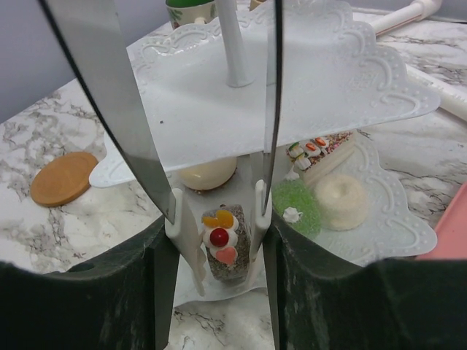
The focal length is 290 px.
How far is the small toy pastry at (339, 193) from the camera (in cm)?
27.5
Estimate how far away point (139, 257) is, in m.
0.086
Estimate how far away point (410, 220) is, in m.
0.247
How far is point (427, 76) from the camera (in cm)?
35.1
